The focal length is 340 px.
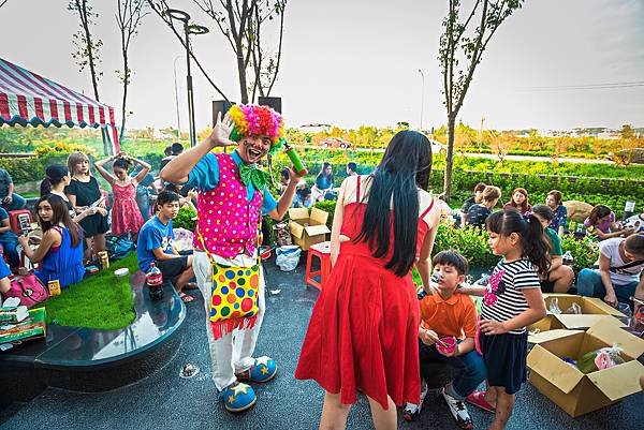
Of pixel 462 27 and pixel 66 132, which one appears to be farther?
pixel 66 132

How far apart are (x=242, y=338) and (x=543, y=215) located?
303cm

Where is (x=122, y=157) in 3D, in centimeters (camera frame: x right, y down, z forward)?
(-289, -84, 493)

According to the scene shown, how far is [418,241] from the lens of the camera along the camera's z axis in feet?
5.12

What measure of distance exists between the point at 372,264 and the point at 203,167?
101cm

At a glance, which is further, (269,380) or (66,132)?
(66,132)

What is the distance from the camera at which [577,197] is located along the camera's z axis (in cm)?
994

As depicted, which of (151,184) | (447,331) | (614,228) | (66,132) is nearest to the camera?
(447,331)

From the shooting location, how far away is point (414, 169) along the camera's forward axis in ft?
4.92

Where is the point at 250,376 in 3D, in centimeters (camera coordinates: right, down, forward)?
(-53, 121, 255)

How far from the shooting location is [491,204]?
199 inches

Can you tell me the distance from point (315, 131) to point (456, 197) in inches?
359

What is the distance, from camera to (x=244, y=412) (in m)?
2.27

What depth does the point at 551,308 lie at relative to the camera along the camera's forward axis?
3279 mm

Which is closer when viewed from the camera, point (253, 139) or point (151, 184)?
point (253, 139)

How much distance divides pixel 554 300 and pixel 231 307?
3.09 m

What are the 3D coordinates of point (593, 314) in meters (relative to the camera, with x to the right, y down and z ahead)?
(2.48, 0.91, 3.11)

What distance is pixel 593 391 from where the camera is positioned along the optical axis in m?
2.21

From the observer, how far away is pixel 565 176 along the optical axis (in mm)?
11188

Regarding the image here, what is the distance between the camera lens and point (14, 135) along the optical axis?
341 inches

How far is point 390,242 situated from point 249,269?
97 cm

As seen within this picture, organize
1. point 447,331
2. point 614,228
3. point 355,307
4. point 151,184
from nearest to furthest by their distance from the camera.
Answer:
point 355,307 → point 447,331 → point 614,228 → point 151,184

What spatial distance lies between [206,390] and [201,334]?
32.1 inches
